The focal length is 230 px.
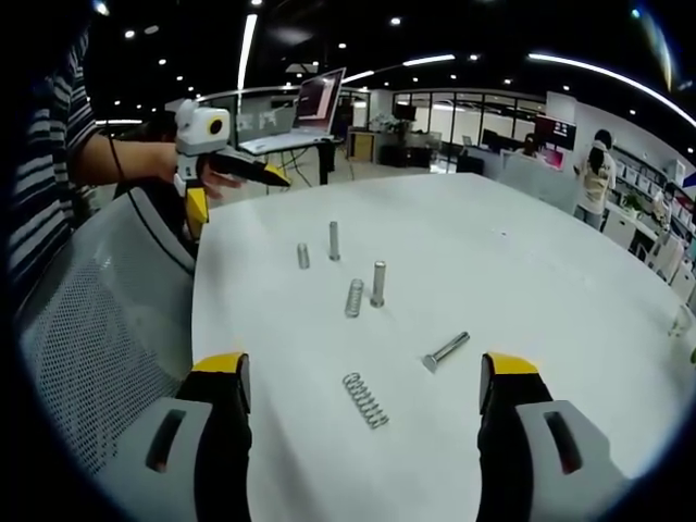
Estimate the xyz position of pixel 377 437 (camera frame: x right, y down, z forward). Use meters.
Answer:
(0.016, 0.138, 0.136)

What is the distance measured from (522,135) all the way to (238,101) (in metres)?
6.693

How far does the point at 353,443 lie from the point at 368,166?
5.041m

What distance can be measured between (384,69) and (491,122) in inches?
111.78

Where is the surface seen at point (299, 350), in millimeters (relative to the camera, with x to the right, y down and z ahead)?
(-56, 91, 209)

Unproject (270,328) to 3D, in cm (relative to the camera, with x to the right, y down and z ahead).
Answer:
(-9.4, 7.7, 23.0)

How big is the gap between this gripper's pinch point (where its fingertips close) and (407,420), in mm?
81

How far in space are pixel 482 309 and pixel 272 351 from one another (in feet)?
0.816

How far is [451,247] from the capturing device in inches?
15.24

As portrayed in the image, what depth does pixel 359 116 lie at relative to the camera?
530.5cm

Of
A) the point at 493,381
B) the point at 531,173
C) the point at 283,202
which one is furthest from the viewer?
the point at 531,173

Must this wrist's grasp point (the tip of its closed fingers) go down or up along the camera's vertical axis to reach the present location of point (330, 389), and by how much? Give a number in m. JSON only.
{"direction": "down", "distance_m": 0.051}

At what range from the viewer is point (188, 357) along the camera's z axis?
0.693 feet

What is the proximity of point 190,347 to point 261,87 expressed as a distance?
6.444 metres

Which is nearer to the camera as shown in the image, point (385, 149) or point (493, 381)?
point (493, 381)

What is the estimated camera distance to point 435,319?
0.806 ft

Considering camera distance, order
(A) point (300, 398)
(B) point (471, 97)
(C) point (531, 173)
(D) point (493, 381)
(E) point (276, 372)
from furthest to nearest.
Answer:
(B) point (471, 97) → (C) point (531, 173) → (E) point (276, 372) → (A) point (300, 398) → (D) point (493, 381)

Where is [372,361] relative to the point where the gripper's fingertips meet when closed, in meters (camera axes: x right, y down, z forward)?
(0.011, 0.036, 0.075)

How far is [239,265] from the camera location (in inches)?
13.00

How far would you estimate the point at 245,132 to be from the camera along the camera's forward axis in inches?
180.88

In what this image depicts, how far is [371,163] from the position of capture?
4897 millimetres

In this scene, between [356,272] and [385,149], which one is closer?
[356,272]

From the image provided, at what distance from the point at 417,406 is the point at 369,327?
0.100 meters

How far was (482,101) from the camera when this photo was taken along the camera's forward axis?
382.4 centimetres

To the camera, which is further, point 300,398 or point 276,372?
point 276,372

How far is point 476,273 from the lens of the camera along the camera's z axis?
12.60 inches

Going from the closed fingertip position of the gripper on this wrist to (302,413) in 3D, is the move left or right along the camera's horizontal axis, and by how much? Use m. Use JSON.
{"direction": "left", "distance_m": 0.048}
